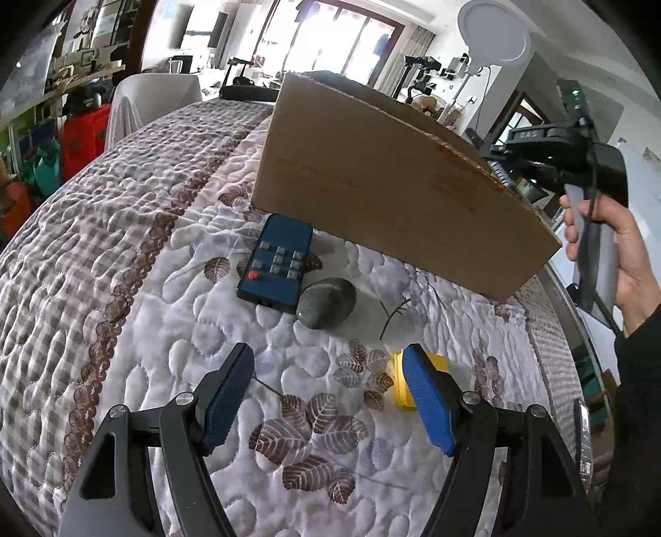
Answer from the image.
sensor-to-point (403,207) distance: 20 centimetres.
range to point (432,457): 13 centimetres.
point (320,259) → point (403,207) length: 8 centimetres.
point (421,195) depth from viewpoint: 19 centimetres.
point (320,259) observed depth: 21 centimetres.
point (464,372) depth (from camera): 19 centimetres.
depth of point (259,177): 19 centimetres.
